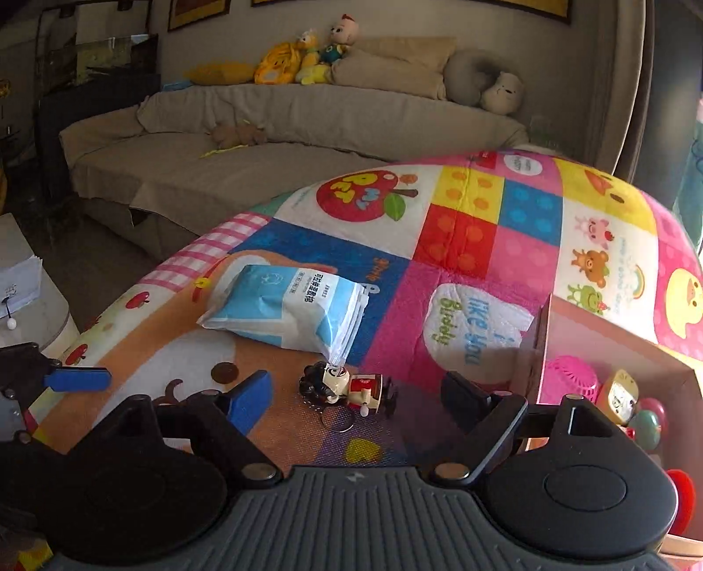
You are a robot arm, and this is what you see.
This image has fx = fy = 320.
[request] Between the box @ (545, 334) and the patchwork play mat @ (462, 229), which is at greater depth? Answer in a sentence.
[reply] Seen from the camera, of the box @ (545, 334) and the patchwork play mat @ (462, 229) the further one is the patchwork play mat.
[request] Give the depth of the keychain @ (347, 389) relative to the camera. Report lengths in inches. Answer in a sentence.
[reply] From the lens, the keychain @ (347, 389) is about 8.3 inches away.
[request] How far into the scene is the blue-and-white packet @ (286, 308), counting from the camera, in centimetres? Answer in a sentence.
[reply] From the viewpoint of this photo, the blue-and-white packet @ (286, 308) is 24.4 centimetres away.
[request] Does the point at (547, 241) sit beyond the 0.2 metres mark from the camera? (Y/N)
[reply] Y
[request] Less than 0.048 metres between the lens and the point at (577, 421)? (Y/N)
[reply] N
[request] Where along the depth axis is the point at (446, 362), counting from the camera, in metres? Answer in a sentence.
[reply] The point at (446, 362) has a depth from the camera of 0.271 metres.
